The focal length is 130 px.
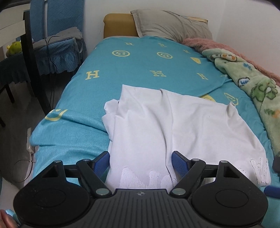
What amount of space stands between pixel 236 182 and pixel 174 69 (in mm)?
451

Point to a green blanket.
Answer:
(253,84)

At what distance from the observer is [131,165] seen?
5.52 inches

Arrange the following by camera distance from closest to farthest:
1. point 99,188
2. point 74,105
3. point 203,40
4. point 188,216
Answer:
point 188,216 < point 99,188 < point 74,105 < point 203,40

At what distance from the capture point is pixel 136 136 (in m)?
0.17

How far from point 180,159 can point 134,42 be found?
28.18 inches

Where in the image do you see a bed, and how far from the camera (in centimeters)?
[140,70], 39.4 centimeters

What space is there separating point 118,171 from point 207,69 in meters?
0.63

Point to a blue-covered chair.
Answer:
[58, 44]

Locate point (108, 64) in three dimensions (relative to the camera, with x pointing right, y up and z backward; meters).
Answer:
(-0.115, 0.197, -0.407)

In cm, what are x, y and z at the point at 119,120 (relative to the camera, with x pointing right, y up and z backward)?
(-3.2, 0.1, -18.7)

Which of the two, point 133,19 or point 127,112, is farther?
point 133,19

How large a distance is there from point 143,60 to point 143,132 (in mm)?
383

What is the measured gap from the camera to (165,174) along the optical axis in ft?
0.46

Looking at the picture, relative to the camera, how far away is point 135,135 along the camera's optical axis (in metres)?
0.17

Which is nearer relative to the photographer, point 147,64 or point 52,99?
point 147,64

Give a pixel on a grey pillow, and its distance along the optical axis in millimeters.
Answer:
(171, 24), 746 millimeters

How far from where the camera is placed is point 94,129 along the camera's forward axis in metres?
0.22

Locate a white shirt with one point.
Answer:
(175, 126)

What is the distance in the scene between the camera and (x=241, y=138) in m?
0.19

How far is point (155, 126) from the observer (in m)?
0.18

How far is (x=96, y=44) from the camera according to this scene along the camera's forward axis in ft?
3.25
